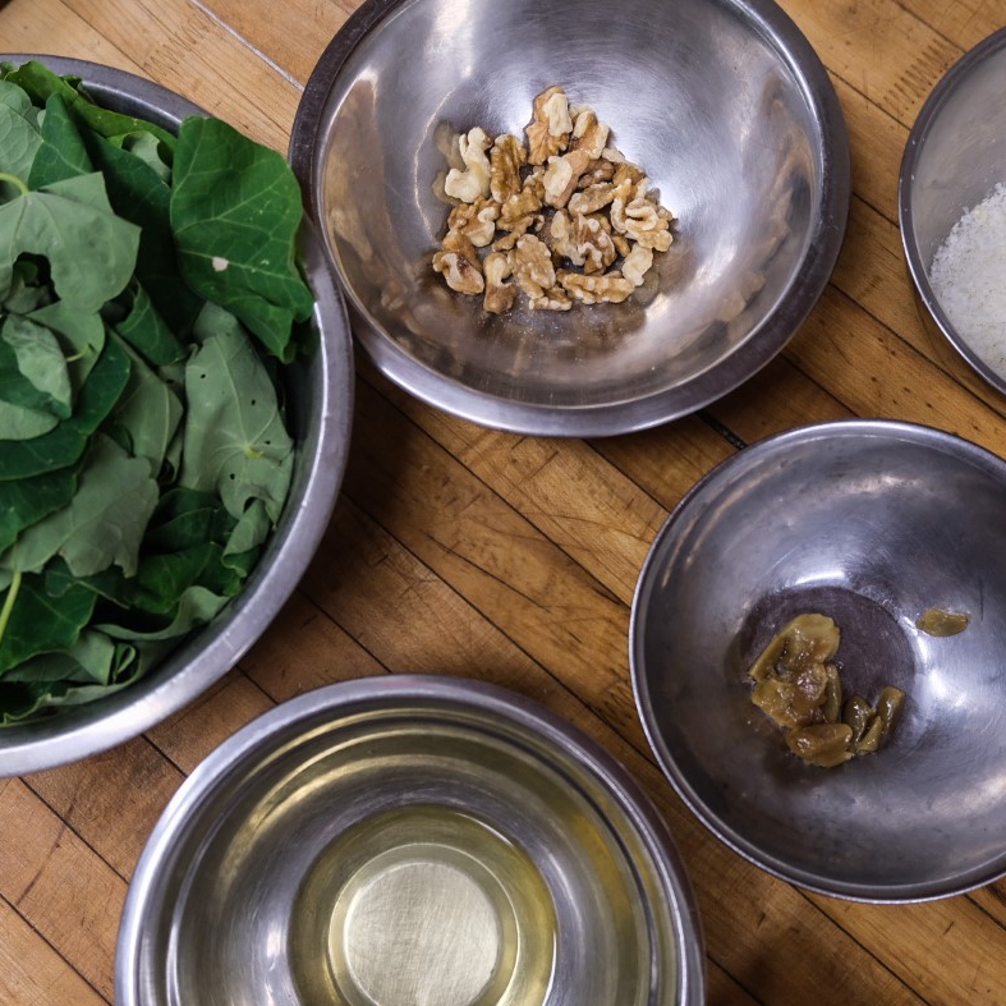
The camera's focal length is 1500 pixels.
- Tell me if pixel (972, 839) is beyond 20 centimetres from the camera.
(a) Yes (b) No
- a
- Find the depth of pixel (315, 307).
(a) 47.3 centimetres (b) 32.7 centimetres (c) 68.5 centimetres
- a
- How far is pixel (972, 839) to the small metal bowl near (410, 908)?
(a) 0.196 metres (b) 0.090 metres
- a
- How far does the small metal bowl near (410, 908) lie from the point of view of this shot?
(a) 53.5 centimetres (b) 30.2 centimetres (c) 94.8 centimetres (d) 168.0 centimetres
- a
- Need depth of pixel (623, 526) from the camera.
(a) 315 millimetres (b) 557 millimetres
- b
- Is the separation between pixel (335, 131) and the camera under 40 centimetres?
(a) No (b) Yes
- a
